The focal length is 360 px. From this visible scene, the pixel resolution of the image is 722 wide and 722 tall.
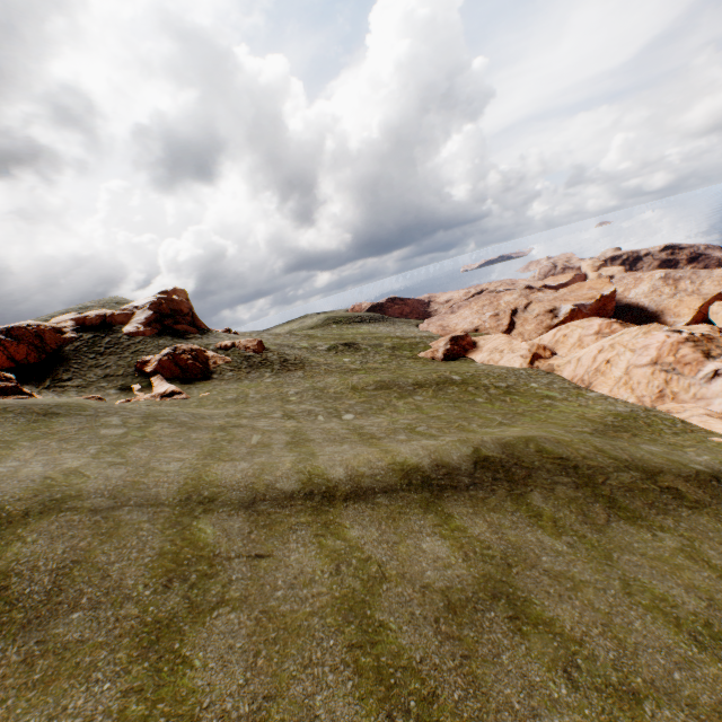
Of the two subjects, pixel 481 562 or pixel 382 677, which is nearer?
pixel 382 677

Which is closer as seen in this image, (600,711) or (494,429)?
(600,711)

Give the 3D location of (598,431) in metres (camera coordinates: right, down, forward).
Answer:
(14.01, 4.16, 21.30)

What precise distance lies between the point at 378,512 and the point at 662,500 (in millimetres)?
10636

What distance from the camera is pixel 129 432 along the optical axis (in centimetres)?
1483

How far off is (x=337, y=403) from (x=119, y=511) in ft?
66.1

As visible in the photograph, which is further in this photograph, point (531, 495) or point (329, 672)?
point (531, 495)

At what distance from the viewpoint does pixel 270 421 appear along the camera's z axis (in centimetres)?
2136

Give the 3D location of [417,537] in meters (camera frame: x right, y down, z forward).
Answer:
(1.49, 4.60, 9.41)

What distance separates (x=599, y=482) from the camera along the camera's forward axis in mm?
13219

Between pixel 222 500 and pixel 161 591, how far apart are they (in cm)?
306

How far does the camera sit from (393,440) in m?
16.9

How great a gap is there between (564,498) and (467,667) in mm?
7873

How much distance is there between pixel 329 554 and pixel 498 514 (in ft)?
17.8

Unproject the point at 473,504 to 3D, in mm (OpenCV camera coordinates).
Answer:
(3442, 4411, 11070)

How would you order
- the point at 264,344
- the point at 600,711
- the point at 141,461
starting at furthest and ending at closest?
the point at 264,344 > the point at 141,461 > the point at 600,711

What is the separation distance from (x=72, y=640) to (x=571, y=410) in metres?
29.1

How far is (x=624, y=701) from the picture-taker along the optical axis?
230 inches

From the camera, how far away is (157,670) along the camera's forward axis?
540 centimetres

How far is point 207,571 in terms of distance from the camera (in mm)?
7309

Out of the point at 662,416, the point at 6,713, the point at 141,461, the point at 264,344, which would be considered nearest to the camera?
the point at 6,713

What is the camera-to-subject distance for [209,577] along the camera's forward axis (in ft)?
23.6

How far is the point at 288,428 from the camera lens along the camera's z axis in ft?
62.5
